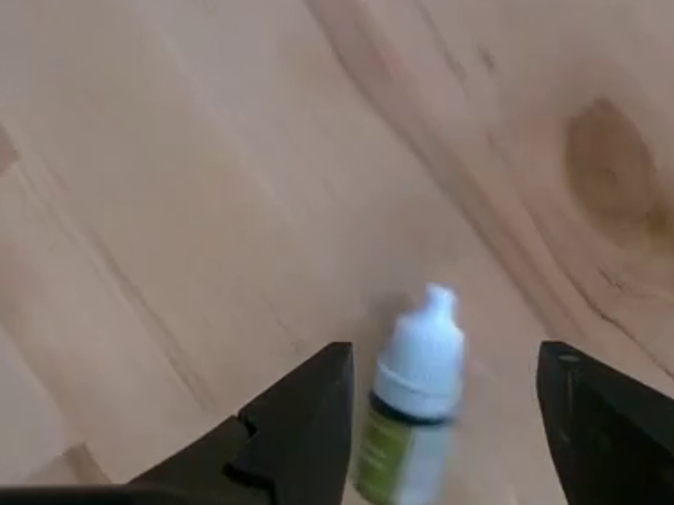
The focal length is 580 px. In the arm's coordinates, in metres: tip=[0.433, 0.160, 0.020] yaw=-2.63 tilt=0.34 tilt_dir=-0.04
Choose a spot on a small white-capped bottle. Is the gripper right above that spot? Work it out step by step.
Small white-capped bottle: pixel (417, 385)
Spot straight below the gripper: (467, 336)
Offset right in the picture ~ -0.009 m
Offset up in the picture ~ -0.010 m
Picture right, in the arm's axes = (cos(yaw), sin(yaw)) = (cos(-2.63), sin(-2.63)) = (-0.872, -0.490)
Picture up, in the arm's axes = (-sin(yaw), cos(yaw)) = (0.490, -0.872)
Move = offset right * picture right + offset up * picture up = -0.009 * (-0.872, -0.490) + (-0.010) * (0.490, -0.872) = (0.003, 0.013) m
New position = tip + move = (0.433, 0.160) + (0.003, 0.013) = (0.436, 0.173) m
Distance to move = sqrt(0.003**2 + 0.013**2) = 0.013 m
Lined up (within 0.02 m)? 0.013 < 0.02, so yes
